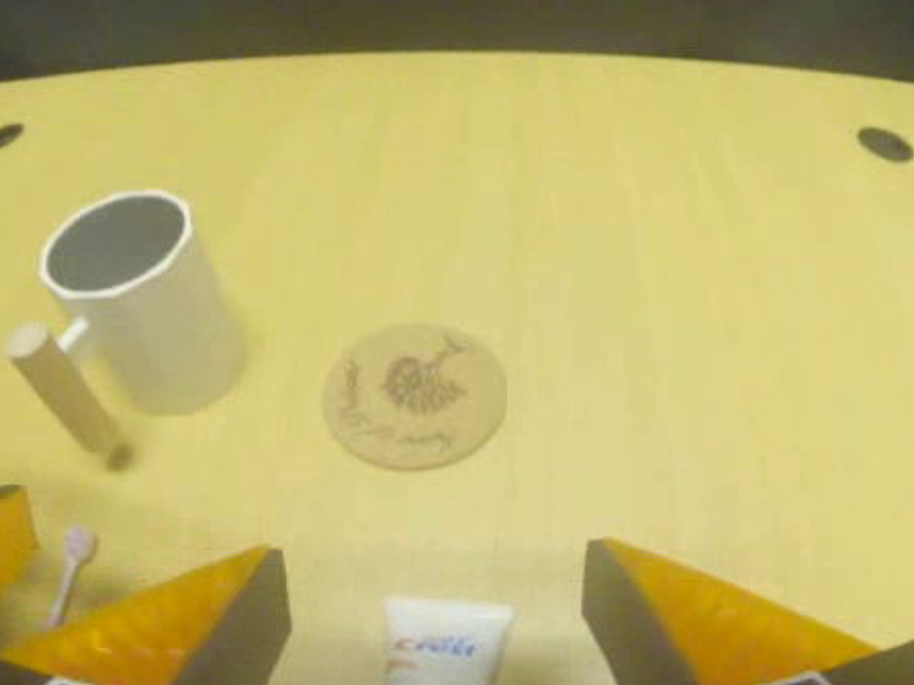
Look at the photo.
Q: To back away from the cup, should the gripper move toward the left or right side of the image?
A: right
Q: Turning the image 90 degrees clockwise, in which half would the cup land, top or bottom?
A: top
Q: Rotating the picture 90 degrees counterclockwise, which would sit farther right, the cup or the white toothpaste tube?
A: the white toothpaste tube
